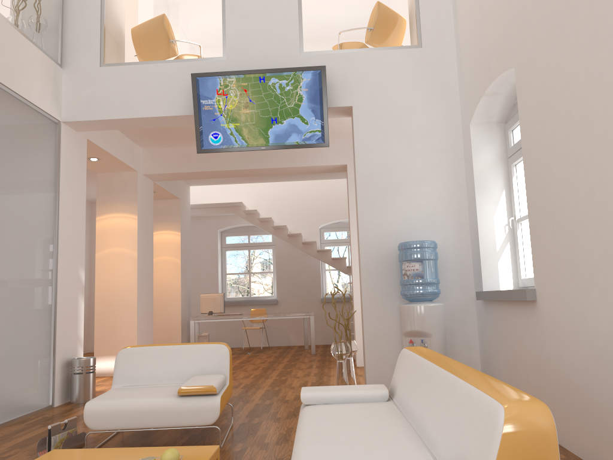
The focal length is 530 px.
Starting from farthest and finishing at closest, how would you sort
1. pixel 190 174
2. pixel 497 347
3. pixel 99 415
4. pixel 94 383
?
pixel 190 174, pixel 94 383, pixel 497 347, pixel 99 415

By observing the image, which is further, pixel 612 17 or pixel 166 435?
pixel 166 435

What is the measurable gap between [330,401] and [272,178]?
7.70 meters

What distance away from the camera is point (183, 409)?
3.57 metres

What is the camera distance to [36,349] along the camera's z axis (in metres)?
5.13

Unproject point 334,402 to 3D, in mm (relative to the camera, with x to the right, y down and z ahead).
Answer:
(166, 1030, 3165)

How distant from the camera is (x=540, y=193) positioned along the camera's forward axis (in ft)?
11.6

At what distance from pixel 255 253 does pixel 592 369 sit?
1150cm

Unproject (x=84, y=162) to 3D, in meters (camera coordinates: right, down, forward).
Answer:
(-2.62, -0.79, 6.25)

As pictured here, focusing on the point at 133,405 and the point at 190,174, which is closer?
the point at 133,405

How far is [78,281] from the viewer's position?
19.6ft

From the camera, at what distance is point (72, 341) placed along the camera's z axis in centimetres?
579

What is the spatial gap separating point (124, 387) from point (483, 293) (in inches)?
123

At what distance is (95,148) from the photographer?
6778 millimetres

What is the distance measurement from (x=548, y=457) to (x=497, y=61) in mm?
3548

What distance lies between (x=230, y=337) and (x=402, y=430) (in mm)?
9616

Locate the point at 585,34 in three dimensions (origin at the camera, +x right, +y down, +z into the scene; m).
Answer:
(1.49, -1.04, 2.83)

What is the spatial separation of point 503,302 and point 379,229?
1.48m

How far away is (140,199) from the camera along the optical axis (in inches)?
318

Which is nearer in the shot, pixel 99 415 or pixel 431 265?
pixel 99 415

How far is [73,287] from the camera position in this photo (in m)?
5.87

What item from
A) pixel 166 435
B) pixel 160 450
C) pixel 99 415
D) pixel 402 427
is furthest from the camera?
pixel 166 435

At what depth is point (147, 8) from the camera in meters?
5.90
